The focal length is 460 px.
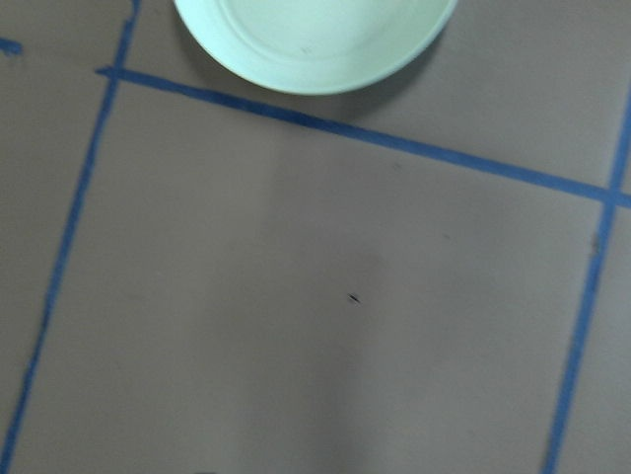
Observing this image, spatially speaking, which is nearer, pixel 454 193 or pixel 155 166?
pixel 454 193

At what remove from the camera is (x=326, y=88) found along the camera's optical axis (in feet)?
1.101

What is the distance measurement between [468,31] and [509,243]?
0.168m

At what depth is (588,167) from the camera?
1.126 feet

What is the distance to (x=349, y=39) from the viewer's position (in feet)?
1.178

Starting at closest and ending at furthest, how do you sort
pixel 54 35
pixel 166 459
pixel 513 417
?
pixel 513 417 → pixel 166 459 → pixel 54 35

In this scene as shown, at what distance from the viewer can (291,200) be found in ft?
1.189

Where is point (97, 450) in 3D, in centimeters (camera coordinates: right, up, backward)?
(-17.7, -17.3, -36.5)

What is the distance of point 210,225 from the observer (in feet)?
1.206

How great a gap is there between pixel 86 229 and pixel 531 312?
35.9 centimetres

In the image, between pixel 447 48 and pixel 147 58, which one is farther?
pixel 147 58

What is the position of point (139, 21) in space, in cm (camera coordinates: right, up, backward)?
(-14.9, 18.0, -38.3)

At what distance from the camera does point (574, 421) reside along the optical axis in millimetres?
333

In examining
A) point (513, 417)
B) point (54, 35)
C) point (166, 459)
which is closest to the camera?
point (513, 417)

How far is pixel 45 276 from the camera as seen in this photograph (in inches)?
14.88

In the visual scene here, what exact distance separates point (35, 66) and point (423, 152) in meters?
0.336

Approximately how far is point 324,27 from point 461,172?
15.8 centimetres

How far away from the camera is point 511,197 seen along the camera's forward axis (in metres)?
0.347

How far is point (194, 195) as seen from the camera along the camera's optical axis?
0.370 meters

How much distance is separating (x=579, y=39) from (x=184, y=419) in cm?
42.6

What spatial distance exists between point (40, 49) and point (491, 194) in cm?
39.4

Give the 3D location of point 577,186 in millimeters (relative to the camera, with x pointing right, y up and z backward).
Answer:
(196, 37, -343)
